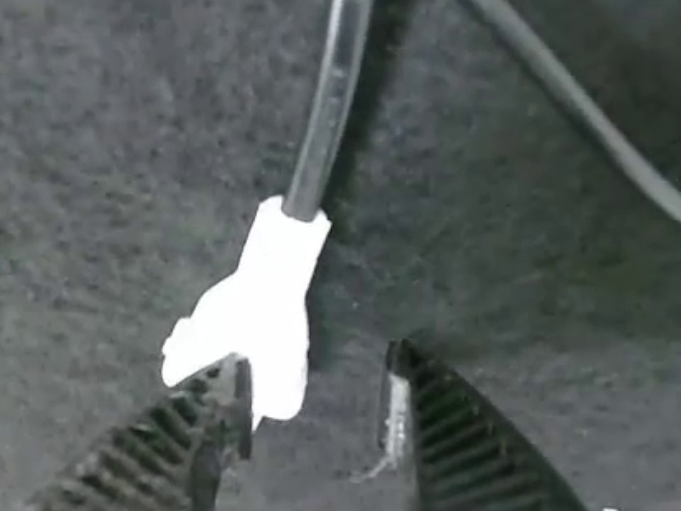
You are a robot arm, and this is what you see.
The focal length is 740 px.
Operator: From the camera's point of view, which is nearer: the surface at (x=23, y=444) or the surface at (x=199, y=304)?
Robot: the surface at (x=199, y=304)
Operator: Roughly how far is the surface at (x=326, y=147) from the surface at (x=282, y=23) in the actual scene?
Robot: 1.7 cm
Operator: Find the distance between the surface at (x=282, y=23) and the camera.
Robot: 9.5 cm
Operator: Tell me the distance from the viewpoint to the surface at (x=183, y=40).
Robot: 9.7 cm
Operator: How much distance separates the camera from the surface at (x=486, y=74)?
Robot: 9.8 cm
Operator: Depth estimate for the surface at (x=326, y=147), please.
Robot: 10.2 cm
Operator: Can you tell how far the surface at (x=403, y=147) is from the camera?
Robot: 10.5 cm
